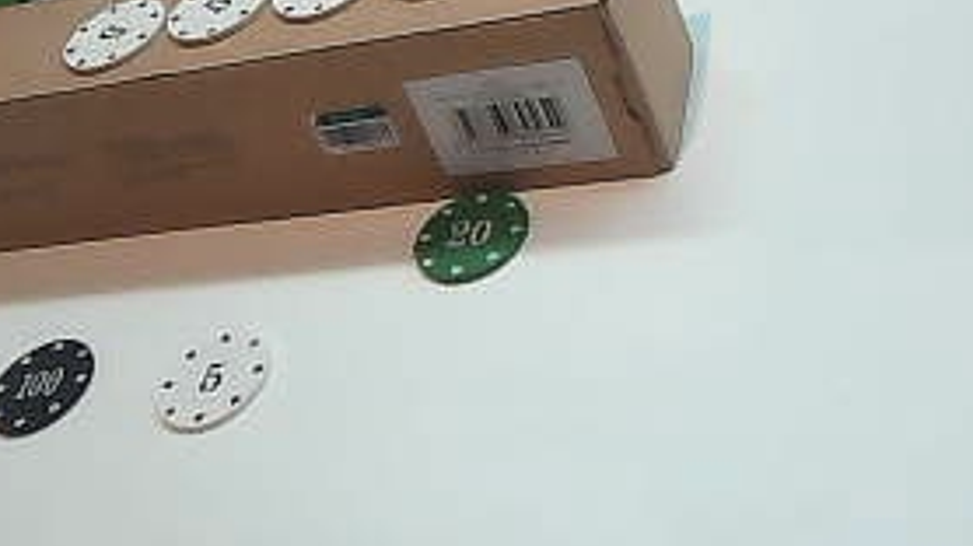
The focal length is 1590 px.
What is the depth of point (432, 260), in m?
0.50
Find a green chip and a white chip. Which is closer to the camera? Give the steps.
Green chip: pixel (477, 229), depth ≈ 50.8 cm
White chip: pixel (120, 26), depth ≈ 55.9 cm
Depths: 50.8 < 55.9
Answer: green chip
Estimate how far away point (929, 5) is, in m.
0.51
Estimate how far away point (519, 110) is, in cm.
49.5
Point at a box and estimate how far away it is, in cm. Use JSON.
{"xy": [540, 71], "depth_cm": 48.3}
